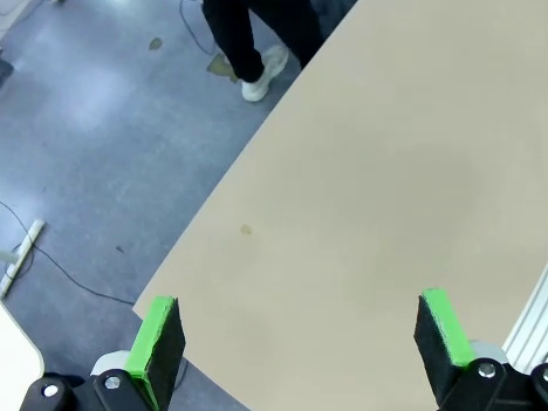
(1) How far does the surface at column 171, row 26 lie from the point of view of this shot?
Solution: 85.8 inches
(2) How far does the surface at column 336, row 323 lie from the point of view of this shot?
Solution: 27.4 inches
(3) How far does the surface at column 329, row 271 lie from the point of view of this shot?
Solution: 28.5 inches
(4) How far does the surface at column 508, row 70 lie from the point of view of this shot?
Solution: 29.3 inches
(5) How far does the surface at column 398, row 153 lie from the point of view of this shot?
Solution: 29.6 inches
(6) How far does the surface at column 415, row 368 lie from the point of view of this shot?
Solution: 25.3 inches
